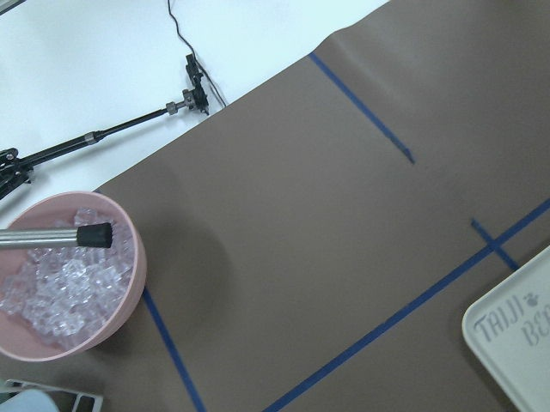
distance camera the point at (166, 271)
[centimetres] Approximately 53 centimetres.
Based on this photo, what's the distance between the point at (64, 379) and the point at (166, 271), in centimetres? Estimated: 17 centimetres.
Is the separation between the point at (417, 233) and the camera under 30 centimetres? No.
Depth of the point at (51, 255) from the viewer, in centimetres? Depth: 50 centimetres.
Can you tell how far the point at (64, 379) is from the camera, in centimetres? Estimated at 48 centimetres.
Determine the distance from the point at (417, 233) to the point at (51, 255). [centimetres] approx 46 centimetres
